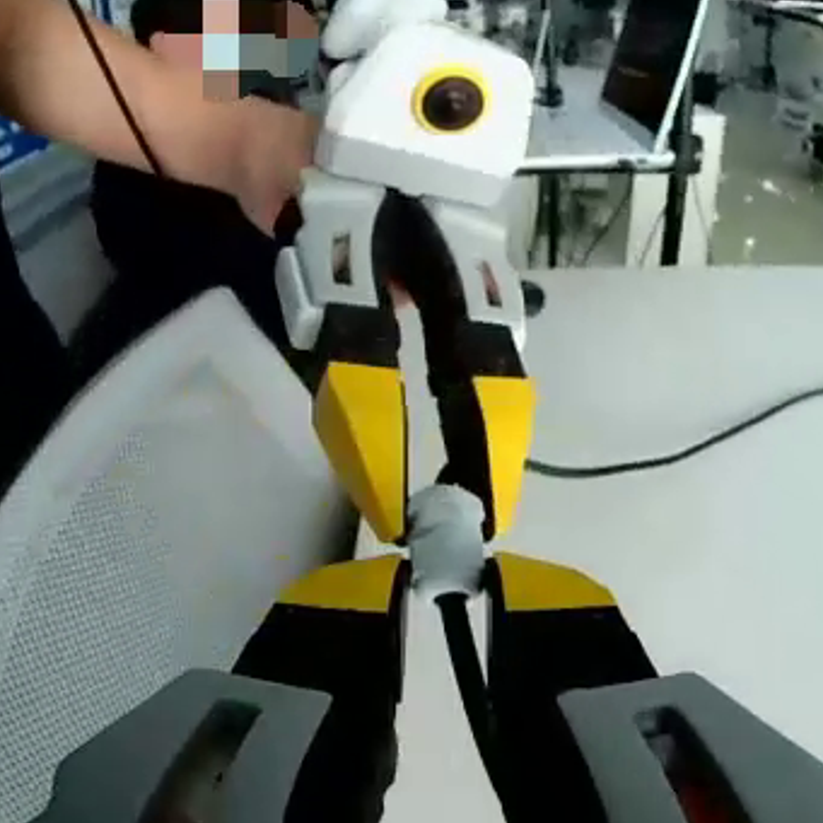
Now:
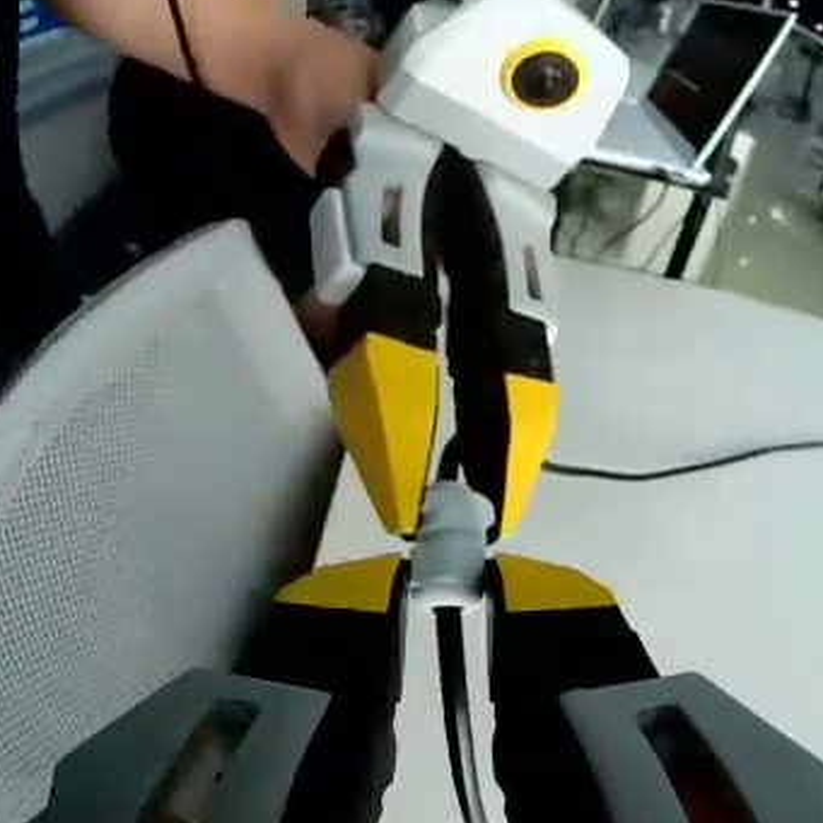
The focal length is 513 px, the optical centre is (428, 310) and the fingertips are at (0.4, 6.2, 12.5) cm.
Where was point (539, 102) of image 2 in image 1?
[454, 126]
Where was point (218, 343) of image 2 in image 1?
[221, 405]
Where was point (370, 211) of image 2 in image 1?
[321, 258]
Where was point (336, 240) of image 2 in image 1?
[295, 289]
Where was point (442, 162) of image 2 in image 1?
[388, 204]
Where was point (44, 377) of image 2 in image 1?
[58, 451]
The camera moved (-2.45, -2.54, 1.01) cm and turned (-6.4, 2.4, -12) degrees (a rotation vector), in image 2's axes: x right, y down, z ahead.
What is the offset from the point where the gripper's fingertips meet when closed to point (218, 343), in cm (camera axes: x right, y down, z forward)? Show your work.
In image 1: (221, 405)
Lens distortion: small
Without the rotation = (221, 405) rotated by (6.4, -2.4, 12) degrees = (188, 301)
Shift in y = 301 − 343 = -42 px
Pixels from centre = 301 − 310 = -9 px
Depth = (focal length × move down − pixels from centre × move ahead) ÷ shift = (513 × (-2.54) − (-9) × 1.01) ÷ (-42) = (-1303.02 − (-9.09)) ÷ (-42) = -1293.93 ÷ (-42) = 30.8 cm
Right of the camera ≈ -13.4 cm
Down from the camera ≈ 2.2 cm
Offset = (right, down, depth) − fingertips = (-13.4, 2.2, 30.8) − (0.4, 6.2, 12.5) = (-13.8, -4.0, 18.3) cm
Between the fingers? no
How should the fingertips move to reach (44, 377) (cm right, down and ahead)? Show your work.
In image 1: (58, 451)
Lens distortion: noticeable, but triangulation still works here
Without the rotation = (58, 451) rotated by (6.4, -2.4, 12) degrees = (15, 312)
Shift in y = 312 − 377 = -65 px
Pixels from centre = 312 − 310 = 2 px
Depth = (focal length × move down − pixels from centre × move ahead) ÷ shift = (513 × (-2.54) − 2 × 1.01) ÷ (-65) = (-1303.02 − 2.02) ÷ (-65) = -1305.04 ÷ (-65) = 20.1 cm
Right of the camera ≈ -19.2 cm
Down from the camera ≈ 3.4 cm
Offset = (right, down, depth) − fingertips = (-19.2, 3.4, 20.1) − (0.4, 6.2, 12.5) = (-19.6, -2.8, 7.6) cm
Between the fingers? no
